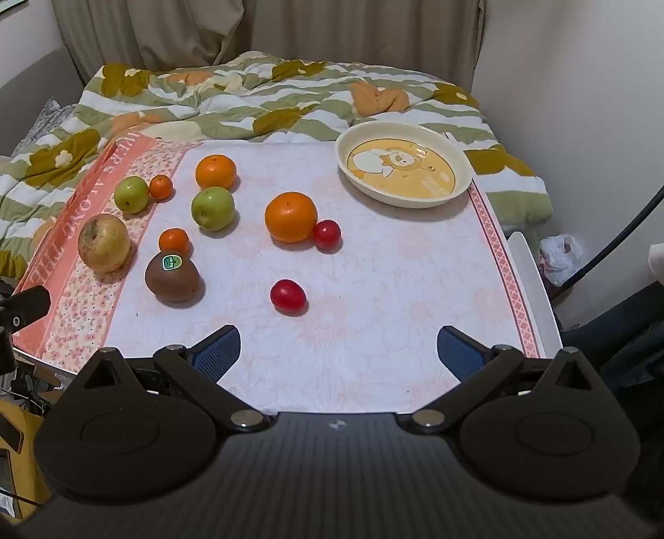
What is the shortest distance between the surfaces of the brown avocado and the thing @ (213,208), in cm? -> 6 centimeters
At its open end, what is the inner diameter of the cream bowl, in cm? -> 19 centimeters
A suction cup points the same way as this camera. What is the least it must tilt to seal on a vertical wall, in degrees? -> 56 deg
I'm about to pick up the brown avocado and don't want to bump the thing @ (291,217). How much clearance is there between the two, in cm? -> 9 centimeters
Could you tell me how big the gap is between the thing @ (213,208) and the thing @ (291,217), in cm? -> 5 centimeters
